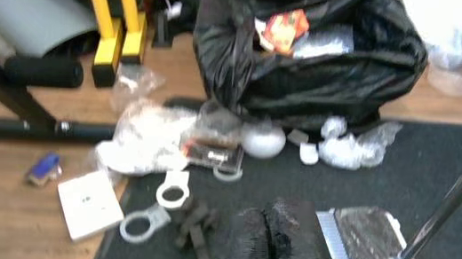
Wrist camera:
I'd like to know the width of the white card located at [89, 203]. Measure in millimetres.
96 mm

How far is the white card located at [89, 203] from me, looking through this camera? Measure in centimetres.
67.4 cm

